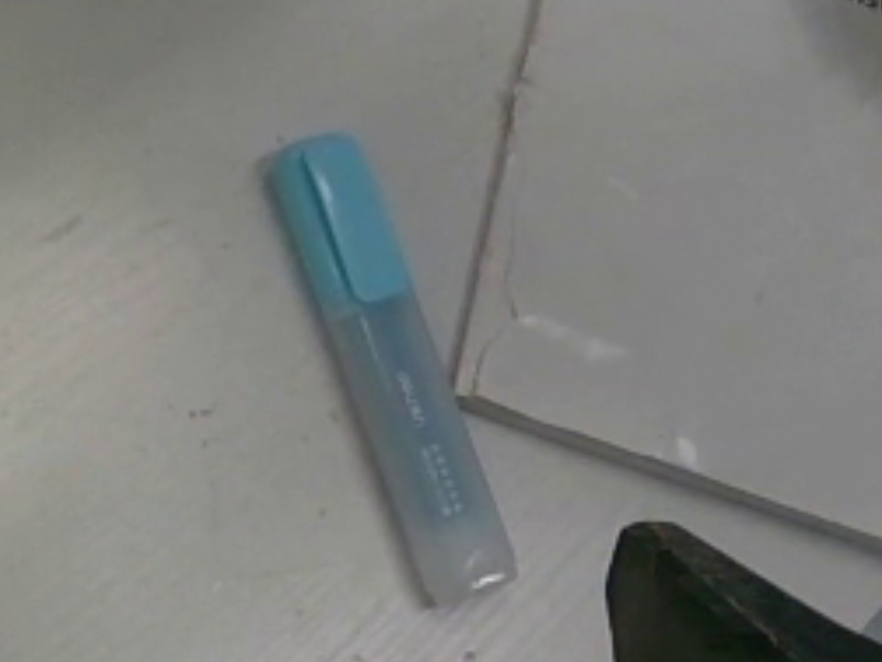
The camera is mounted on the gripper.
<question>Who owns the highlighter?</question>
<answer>I can't tell from the photo who owns it.</answer>
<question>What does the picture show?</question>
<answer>A highlighter with a blue cap lies on a light, scuffed surface beside the corner of a flat, pale panel, with a dark gripper tip at the bottom right.</answer>
<question>What's the span of the blue highlighter at 386,366 along its longest direction, in centimetres?</question>
<answer>11.7 cm.</answer>
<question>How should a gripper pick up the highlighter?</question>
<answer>Grip gently across its middle.</answer>
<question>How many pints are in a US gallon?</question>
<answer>Eight pints.</answer>
<question>I want to know how far the blue highlighter at 386,366 is from the camera. Measure in centimetres.</question>
<answer>32.7 cm.</answer>
<question>In this image, is the blue highlighter at 386,366 narrower than 1 cm? Answer yes or no.</question>
<answer>No.</answer>
